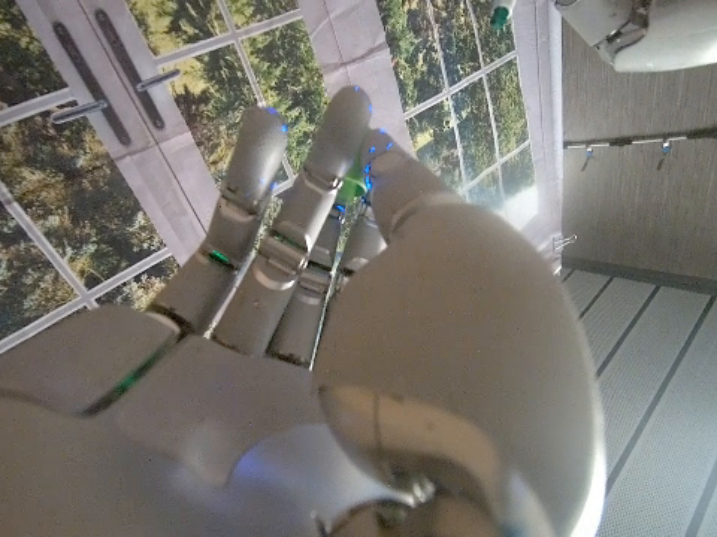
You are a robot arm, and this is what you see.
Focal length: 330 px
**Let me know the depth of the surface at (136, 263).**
The camera is 43.1 cm from the surface at (136, 263).

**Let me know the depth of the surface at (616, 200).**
The camera is 181.6 cm from the surface at (616, 200).

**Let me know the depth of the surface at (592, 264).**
The camera is 204.5 cm from the surface at (592, 264).

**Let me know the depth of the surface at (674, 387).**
The camera is 144.0 cm from the surface at (674, 387).

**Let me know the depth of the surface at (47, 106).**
The camera is 35.1 cm from the surface at (47, 106).

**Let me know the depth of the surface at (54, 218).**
The camera is 37.0 cm from the surface at (54, 218).

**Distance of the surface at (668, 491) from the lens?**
Approximately 118.9 cm.

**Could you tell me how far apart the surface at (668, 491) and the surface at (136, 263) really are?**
roughly 167.9 cm

